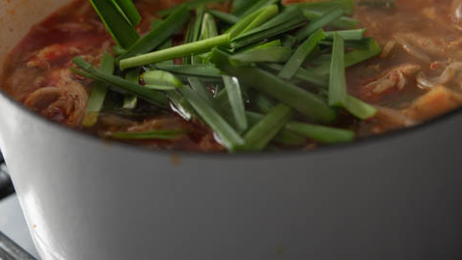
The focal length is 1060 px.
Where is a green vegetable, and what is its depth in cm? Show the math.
Location: (277, 88)
Opposite edges: (211, 56), (335, 118)
Size in pixels = √((335 - 211)² + (118 - 56)²) = 139 px
True size ≈ 6.1 cm
Depth = focal length · true size / size in pixels = 1060 · 6.1 / 139 = 46.5 cm
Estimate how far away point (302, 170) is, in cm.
38.7
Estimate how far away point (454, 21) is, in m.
0.572
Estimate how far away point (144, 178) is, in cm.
39.9
